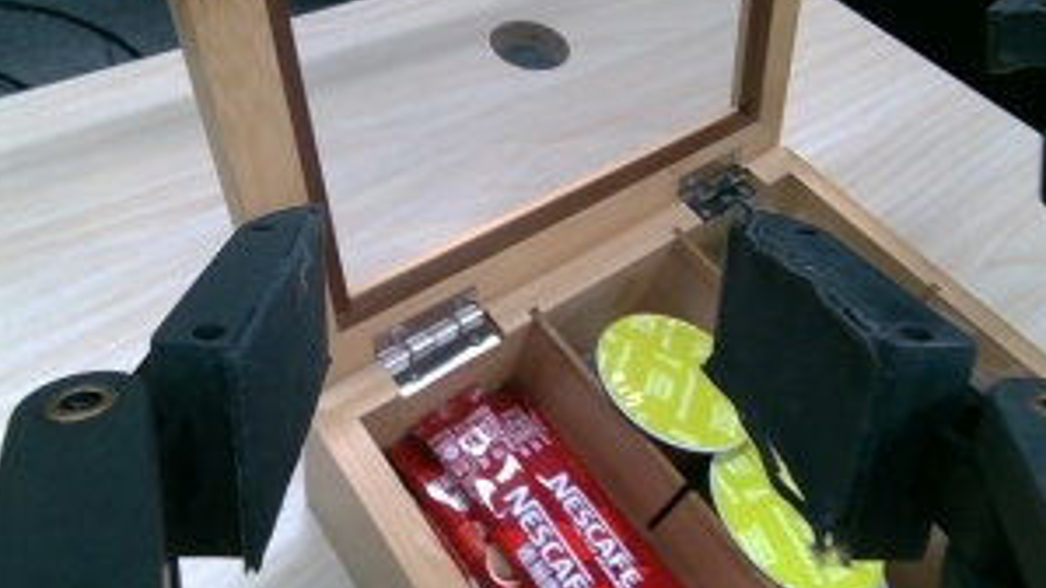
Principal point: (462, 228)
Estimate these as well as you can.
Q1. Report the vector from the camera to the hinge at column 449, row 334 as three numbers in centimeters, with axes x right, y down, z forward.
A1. -0.4, 3.3, 23.9

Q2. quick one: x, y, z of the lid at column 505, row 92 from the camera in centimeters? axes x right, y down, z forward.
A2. 1.4, -4.2, 23.7

